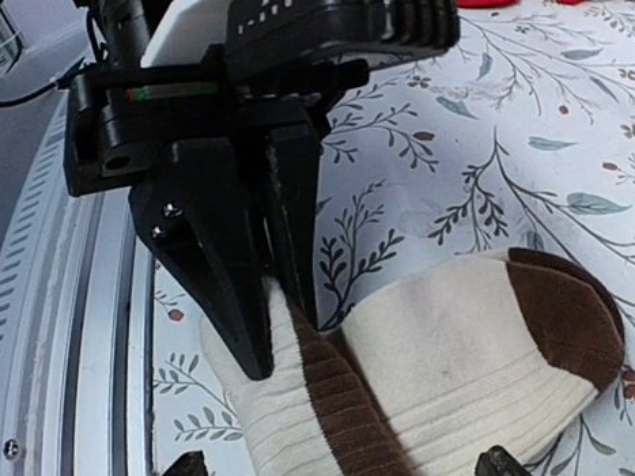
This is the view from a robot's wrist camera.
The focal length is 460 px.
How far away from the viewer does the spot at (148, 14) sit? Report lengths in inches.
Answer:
I'd say 6.0 in.
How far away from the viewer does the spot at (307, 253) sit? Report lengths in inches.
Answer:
I'd say 6.0 in.
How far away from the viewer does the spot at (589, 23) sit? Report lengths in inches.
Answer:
I'd say 11.2 in.
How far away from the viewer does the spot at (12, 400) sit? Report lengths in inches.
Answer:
I'd say 7.5 in.
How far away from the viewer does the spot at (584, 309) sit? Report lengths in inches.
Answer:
I'd say 5.3 in.
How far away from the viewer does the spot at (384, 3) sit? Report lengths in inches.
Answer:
I'd say 2.9 in.
